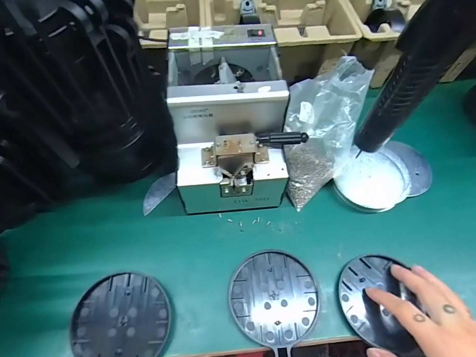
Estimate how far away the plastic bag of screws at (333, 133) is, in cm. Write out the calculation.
Endpoints: (344, 56), (298, 211)
Physical span ~ 22.3 cm
Apparent span = sqrt((344 - 298)**2 + (211 - 56)**2) = 162 px
Focal length ~ 290 px
Distance = focal length * physical span / apparent span = 290 * 22.3 / 162 = 39.9 cm
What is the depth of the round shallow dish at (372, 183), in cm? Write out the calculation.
Endpoints: (333, 179), (411, 179)
Physical span ~ 10.9 cm
Apparent span = 411 - 333 = 78 px
Distance = focal length * physical span / apparent span = 290 * 10.9 / 78 = 40.5 cm
